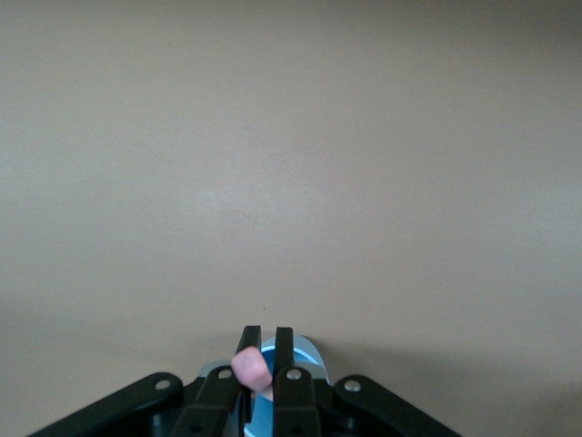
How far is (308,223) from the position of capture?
15.44 inches

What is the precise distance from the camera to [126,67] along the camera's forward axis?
1.411 ft

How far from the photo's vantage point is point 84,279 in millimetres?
405

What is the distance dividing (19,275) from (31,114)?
198 millimetres

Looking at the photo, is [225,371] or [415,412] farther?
[225,371]

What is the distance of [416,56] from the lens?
0.403 m

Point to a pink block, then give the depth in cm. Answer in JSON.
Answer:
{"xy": [253, 371], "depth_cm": 12.1}

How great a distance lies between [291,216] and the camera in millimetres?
395

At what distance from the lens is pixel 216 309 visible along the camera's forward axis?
0.390m

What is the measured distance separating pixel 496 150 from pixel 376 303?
0.214 meters

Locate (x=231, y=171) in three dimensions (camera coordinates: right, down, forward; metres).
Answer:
(-0.071, -0.056, 0.405)

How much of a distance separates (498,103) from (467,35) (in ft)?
0.289

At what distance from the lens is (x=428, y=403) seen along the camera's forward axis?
36.3 cm

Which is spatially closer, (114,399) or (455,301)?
(114,399)

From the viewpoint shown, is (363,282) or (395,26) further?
(395,26)

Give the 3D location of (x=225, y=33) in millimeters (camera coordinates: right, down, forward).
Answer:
(-82, -227, 425)

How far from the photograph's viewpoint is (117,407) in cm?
9.9

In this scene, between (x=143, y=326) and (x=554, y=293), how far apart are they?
44.5 centimetres
